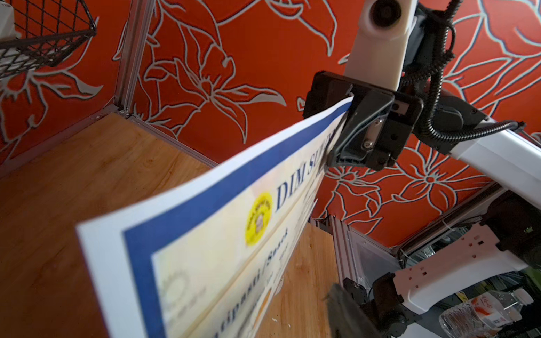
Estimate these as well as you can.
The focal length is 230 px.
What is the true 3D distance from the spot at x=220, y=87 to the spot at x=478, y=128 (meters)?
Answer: 0.532m
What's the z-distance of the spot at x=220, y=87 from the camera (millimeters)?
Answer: 622mm
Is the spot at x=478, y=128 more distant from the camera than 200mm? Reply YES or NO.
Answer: YES
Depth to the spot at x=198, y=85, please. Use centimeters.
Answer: 62.5cm
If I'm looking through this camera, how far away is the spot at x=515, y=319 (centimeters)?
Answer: 65.7cm
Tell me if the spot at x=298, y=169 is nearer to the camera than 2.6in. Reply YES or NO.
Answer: NO
